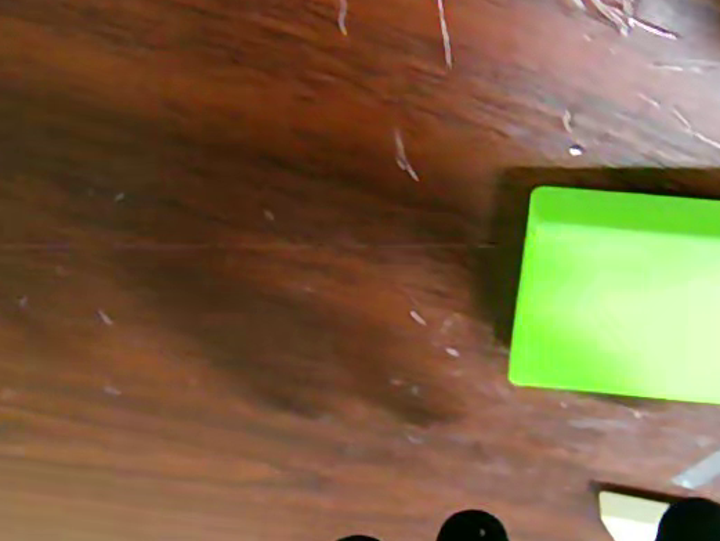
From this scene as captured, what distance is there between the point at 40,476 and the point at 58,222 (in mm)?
129

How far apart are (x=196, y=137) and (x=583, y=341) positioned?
0.240 ft

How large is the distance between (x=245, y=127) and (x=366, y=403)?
8.6cm

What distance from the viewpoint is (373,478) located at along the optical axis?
220 millimetres

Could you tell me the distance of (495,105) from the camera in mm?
106

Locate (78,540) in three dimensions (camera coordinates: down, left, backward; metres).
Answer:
(0.101, 0.104, -0.288)

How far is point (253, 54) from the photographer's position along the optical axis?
4.12 inches

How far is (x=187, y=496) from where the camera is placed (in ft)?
0.792

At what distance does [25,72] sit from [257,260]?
4.6 cm

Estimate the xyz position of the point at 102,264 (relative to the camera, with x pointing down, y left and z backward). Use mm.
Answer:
(0, 46, -146)

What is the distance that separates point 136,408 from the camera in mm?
193

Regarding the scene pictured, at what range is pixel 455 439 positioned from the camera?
0.194 m

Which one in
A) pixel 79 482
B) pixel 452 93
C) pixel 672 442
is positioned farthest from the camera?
pixel 79 482

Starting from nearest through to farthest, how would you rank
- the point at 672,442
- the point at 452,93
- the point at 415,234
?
1. the point at 452,93
2. the point at 415,234
3. the point at 672,442

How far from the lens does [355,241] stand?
133 mm

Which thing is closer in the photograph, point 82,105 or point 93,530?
point 82,105

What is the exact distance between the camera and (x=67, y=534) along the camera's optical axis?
282 millimetres

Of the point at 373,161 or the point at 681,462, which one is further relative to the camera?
the point at 681,462

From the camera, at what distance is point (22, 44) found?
10.8cm

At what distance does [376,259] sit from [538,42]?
5.2 cm

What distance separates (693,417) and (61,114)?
147 mm

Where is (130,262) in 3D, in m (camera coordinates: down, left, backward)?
(-0.001, 0.041, -0.145)

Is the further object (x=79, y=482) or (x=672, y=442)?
(x=79, y=482)
